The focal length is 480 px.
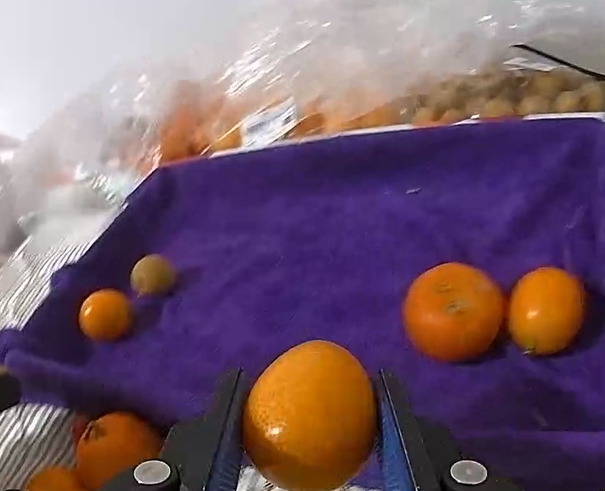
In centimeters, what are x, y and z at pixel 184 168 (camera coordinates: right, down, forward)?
(-9.4, -6.2, 37.2)

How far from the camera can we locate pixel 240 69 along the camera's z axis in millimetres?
409

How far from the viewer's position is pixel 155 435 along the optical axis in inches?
7.35

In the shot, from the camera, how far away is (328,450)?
0.312 feet

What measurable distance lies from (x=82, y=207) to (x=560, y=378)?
46.3 cm

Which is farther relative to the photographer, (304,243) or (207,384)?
(304,243)

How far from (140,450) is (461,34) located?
33.4 centimetres

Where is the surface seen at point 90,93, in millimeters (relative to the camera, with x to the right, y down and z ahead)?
(-228, -165, 463)

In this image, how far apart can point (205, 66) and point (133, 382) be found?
1.232 feet

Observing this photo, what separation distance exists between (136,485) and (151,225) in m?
0.298

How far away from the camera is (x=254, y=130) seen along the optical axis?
1.346 ft

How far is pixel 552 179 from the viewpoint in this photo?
0.235m

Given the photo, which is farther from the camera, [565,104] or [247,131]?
[247,131]

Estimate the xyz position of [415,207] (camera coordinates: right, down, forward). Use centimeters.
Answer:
(6.6, -2.3, 27.8)

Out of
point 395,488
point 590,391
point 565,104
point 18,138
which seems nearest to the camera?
point 395,488

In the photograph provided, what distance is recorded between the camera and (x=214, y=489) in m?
0.077

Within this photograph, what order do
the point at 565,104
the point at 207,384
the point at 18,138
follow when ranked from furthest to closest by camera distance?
1. the point at 18,138
2. the point at 565,104
3. the point at 207,384

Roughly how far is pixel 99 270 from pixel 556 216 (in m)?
0.286

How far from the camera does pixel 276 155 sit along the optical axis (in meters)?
0.336

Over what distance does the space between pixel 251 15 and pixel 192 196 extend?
0.201 metres

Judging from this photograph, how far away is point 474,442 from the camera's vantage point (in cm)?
12.4

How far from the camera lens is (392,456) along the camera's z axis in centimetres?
9.1
